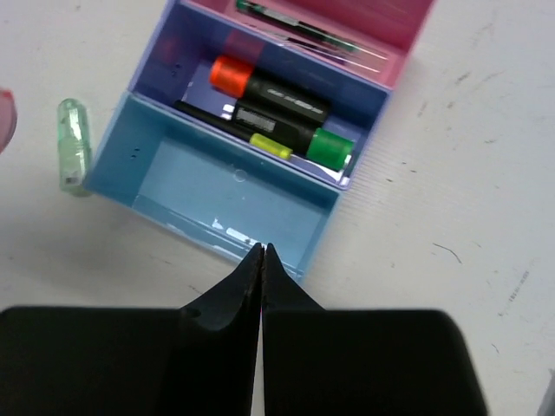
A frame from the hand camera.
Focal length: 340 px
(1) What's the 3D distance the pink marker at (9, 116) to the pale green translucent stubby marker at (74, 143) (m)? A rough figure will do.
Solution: 0.07 meters
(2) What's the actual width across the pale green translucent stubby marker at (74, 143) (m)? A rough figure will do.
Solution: 0.03 meters
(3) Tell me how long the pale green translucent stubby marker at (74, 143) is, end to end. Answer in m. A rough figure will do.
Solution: 0.09 meters
